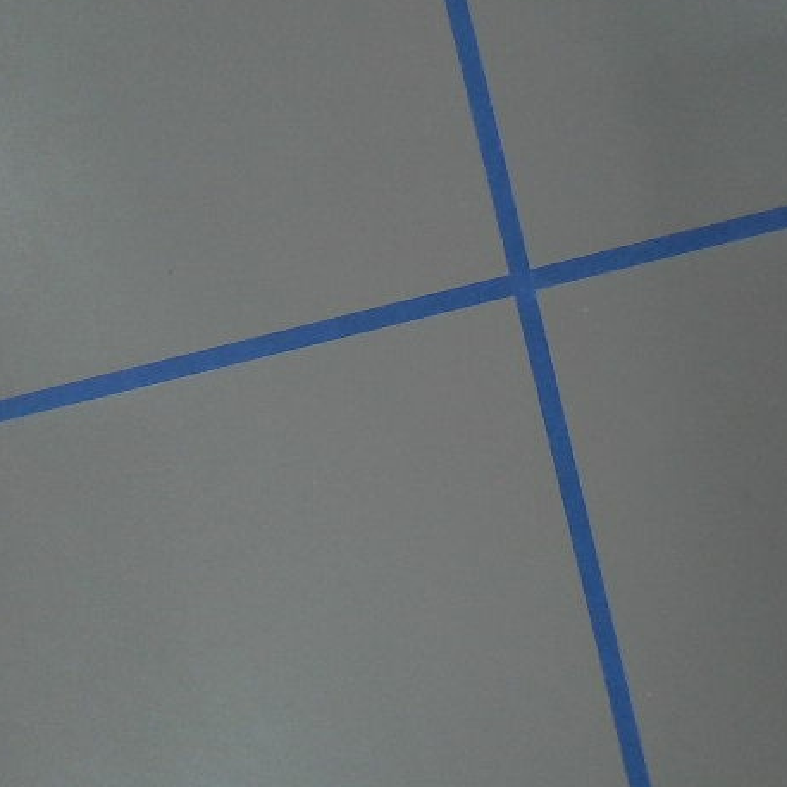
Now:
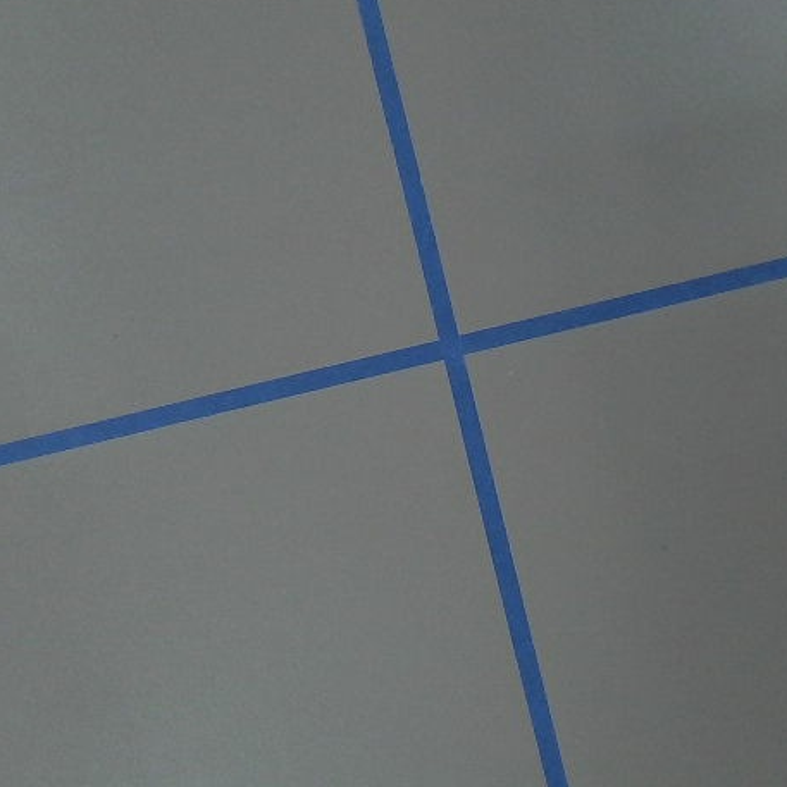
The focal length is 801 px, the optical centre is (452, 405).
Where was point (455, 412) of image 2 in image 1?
[526, 351]
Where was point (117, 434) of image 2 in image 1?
[175, 375]
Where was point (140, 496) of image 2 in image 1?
[199, 439]
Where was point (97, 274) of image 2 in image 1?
[150, 207]
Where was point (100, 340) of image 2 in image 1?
[155, 276]
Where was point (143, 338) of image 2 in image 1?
[199, 274]
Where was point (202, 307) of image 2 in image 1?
[259, 241]
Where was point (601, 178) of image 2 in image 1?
[684, 97]
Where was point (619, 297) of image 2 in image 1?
[702, 226]
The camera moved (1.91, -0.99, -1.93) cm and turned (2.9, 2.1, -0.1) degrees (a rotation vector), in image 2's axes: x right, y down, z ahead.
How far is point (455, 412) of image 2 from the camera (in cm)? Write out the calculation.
Same point in image 1: (526, 351)
Lens distortion: small
With the camera's turn undone = (526, 351) rotated by (-2.9, -2.1, 0.1) degrees = (496, 392)
Disparity in x = 496 - 455 = 41 px
Pixels from centre = 496 - 452 = 44 px
Depth = (focal length · move right - pixels from centre · move ahead) / disparity = (801 · 1.91 - 44 · (-1.93)) / 41 = (1529.91 - (-84.92)) / 41 = 1614.83 / 41 = 39.4 cm
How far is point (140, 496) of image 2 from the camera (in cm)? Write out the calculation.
Same point in image 1: (199, 439)
Lens distortion: small
With the camera's turn undone = (199, 439) rotated by (-2.9, -2.1, 0.1) degrees = (165, 480)
Disparity in x = 165 - 140 = 25 px
Pixels from centre = 165 - 452 = -287 px
Depth = (focal length · move right - pixels from centre · move ahead) / disparity = (801 · 1.91 - (-287) · (-1.93)) / 25 = (1529.91 - 553.91) / 25 = 976 / 25 = 39.0 cm
